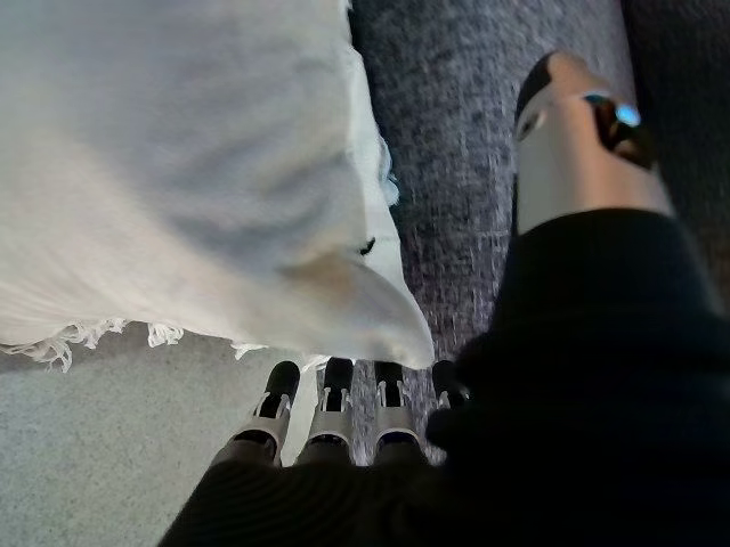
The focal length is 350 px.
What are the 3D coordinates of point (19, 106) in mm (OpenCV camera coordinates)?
(-101, -50, 102)

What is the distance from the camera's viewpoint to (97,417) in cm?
36.0

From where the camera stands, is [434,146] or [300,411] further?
[300,411]

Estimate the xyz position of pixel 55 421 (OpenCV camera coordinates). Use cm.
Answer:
(-29.7, 14.0, 33.5)

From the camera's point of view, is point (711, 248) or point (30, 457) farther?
point (711, 248)

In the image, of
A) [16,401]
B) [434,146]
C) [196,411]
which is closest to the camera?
[434,146]

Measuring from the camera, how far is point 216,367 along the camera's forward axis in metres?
0.452

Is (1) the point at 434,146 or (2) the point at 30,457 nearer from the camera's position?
(1) the point at 434,146

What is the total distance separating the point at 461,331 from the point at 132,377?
0.380m

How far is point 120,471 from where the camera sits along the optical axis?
1.217ft

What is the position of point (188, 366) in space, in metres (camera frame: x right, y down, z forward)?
(-0.214, 0.110, 0.428)

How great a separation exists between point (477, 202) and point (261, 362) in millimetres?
419

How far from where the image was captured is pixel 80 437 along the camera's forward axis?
13.71 inches

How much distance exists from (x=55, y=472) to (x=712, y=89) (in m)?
0.959

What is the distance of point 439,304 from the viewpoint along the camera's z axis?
0.560ft

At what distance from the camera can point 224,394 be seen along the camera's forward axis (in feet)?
1.506

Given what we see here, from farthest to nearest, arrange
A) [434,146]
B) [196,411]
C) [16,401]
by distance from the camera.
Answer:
[196,411]
[16,401]
[434,146]

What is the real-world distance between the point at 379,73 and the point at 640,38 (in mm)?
623

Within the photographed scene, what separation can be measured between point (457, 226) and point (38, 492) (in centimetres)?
44.3

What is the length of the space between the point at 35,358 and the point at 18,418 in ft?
0.181

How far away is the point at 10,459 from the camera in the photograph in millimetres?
309

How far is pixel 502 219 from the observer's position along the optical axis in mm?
159

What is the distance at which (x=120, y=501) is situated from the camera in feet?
1.209
